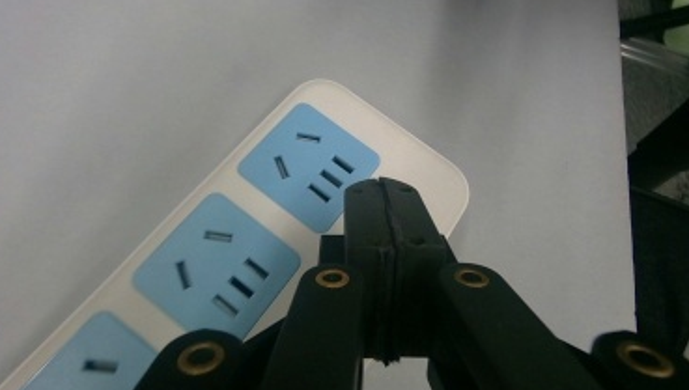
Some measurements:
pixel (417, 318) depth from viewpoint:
75 mm
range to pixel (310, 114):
133 mm
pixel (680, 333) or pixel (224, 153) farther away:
pixel (680, 333)
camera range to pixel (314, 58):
178 mm
